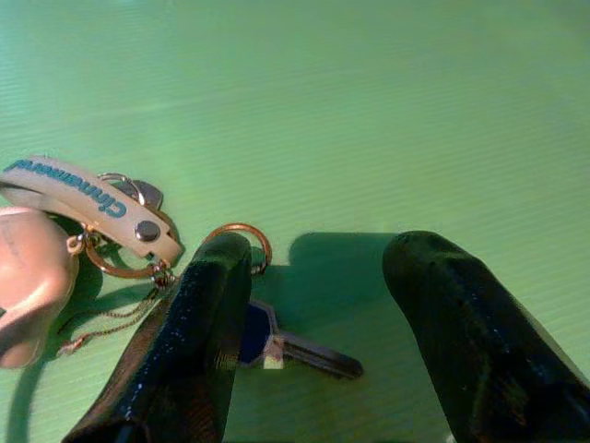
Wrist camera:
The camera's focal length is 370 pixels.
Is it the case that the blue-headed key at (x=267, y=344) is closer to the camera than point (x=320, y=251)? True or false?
True.
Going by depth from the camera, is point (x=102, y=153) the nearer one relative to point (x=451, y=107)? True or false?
True.
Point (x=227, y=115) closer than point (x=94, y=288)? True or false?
False.
